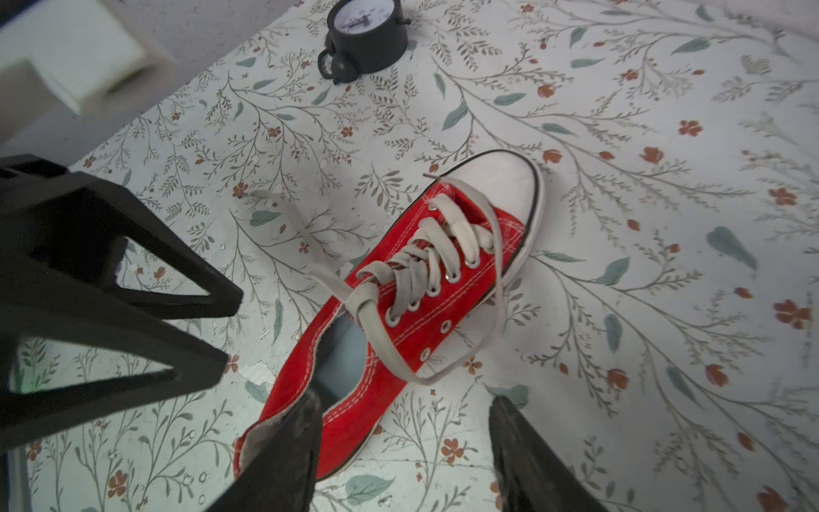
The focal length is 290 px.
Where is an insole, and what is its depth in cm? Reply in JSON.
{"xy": [342, 345], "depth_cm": 15.1}
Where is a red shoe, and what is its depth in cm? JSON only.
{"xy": [479, 210], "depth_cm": 18.6}
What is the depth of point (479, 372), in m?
0.19
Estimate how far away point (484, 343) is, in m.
0.20
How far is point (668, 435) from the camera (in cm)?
16.2
